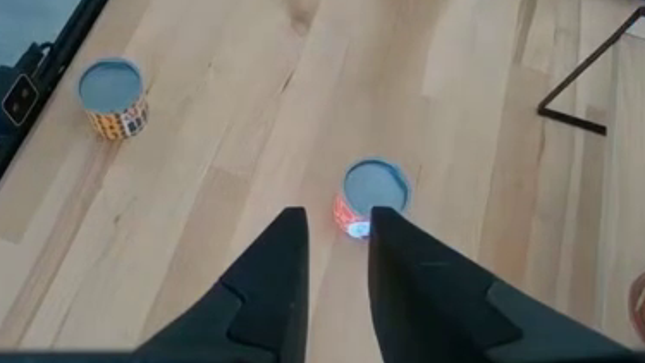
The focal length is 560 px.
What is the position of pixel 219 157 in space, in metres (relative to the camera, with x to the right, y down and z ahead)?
(-0.109, -0.026, 0.571)

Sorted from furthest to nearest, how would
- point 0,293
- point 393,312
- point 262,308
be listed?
point 0,293 > point 393,312 > point 262,308

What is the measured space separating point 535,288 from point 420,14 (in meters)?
0.342

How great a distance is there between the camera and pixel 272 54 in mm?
629

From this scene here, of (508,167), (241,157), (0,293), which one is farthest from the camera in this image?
(508,167)

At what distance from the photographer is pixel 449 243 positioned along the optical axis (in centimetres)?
57.5

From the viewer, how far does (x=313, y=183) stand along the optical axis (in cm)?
57.7

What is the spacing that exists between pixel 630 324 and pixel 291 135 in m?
0.343

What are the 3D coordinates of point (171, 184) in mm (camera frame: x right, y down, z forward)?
(-155, 3, 552)

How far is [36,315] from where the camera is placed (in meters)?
0.488

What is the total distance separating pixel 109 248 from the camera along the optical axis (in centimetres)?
52.0

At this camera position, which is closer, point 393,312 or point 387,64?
point 393,312

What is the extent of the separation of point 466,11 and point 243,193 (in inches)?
14.59

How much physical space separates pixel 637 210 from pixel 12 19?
1.728 metres

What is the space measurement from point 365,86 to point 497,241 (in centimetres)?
21.7

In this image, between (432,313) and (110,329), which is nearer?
(432,313)

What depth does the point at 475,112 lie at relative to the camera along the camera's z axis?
639 mm

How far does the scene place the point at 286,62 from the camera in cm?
62.6

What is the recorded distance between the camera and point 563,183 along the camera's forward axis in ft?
2.037

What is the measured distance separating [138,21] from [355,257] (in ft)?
1.202

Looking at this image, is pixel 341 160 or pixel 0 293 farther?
pixel 341 160

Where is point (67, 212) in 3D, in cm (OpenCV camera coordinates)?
(-25.2, 3.1, 52.6)

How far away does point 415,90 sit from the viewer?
0.639 metres
